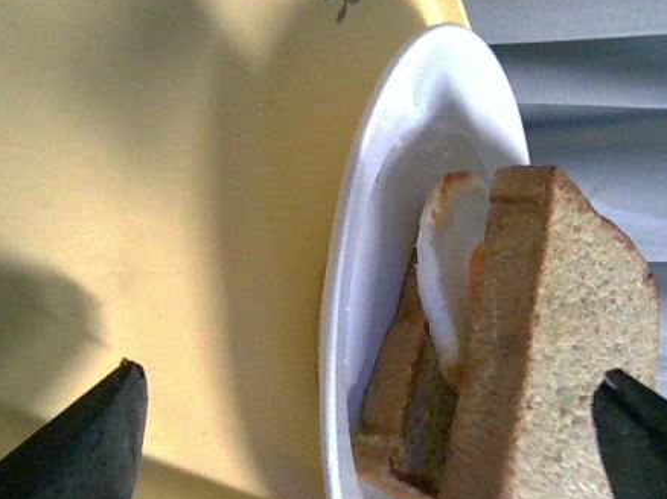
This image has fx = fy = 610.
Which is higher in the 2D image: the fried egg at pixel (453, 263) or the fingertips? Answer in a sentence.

The fried egg at pixel (453, 263) is higher in the 2D image.

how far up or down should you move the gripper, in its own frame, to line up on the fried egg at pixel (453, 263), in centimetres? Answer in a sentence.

For the arm to point straight at the fried egg at pixel (453, 263), its up/down shift in the gripper's frame is 2.7 centimeters down.

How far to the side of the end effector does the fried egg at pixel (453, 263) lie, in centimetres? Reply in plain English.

For the fried egg at pixel (453, 263): 3.5 centimeters to the right.

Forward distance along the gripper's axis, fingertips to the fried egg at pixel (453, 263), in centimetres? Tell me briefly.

About 8.7 centimeters along the axis.

